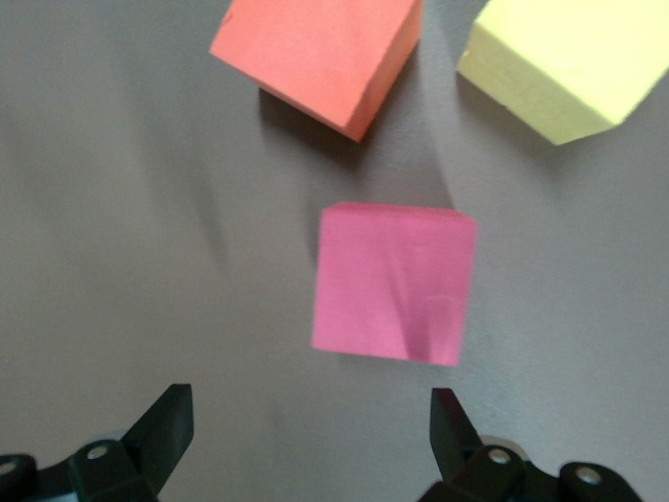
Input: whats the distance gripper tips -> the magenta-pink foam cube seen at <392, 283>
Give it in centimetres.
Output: 6.0 cm
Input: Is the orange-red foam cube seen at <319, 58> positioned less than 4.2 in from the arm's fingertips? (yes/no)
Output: no
